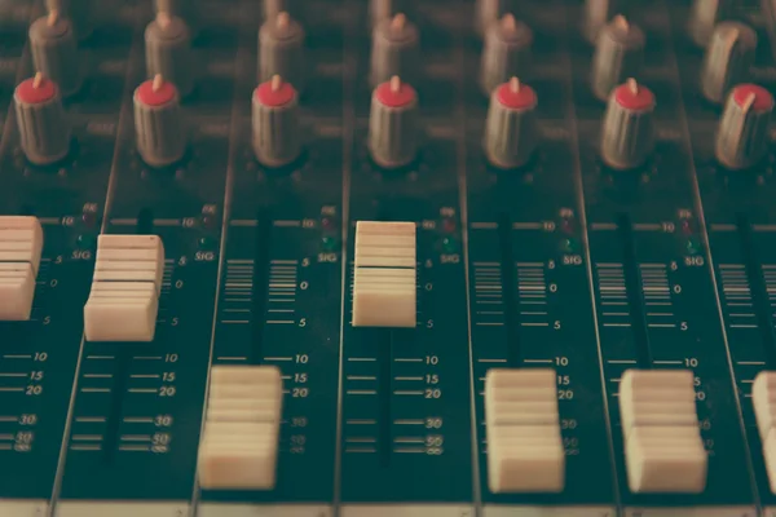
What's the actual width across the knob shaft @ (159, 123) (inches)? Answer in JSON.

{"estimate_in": 0.4}

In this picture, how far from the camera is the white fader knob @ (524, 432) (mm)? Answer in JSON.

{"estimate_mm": 294}

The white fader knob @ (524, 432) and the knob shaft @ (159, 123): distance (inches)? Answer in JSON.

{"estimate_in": 3.8}

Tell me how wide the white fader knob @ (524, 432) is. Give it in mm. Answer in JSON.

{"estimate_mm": 13}

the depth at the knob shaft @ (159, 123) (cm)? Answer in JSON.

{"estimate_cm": 32.9}

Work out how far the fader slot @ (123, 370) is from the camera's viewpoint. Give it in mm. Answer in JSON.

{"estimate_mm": 308}

